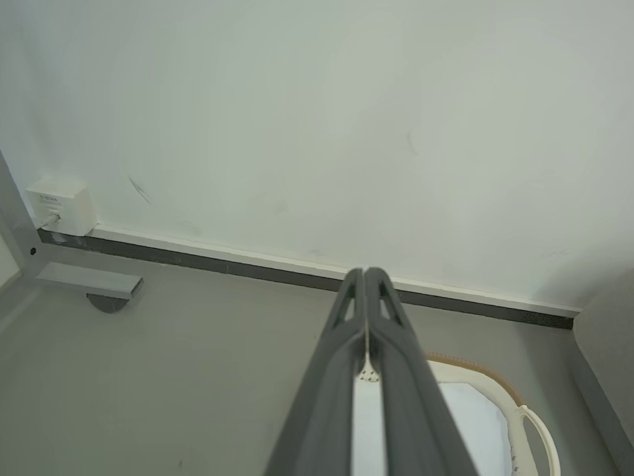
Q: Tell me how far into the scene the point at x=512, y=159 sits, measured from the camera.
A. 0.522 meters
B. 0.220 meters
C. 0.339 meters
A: A. 0.522 meters
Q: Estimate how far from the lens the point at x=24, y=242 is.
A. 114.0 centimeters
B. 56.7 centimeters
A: B. 56.7 centimeters
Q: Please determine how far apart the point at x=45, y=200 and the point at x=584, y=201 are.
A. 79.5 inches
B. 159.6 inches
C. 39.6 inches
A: C. 39.6 inches
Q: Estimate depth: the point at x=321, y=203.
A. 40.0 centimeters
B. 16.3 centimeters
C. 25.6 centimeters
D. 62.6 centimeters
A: D. 62.6 centimeters
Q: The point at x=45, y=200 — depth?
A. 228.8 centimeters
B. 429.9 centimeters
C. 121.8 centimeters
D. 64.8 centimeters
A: D. 64.8 centimeters
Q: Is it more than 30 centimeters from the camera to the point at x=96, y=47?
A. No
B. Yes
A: B. Yes
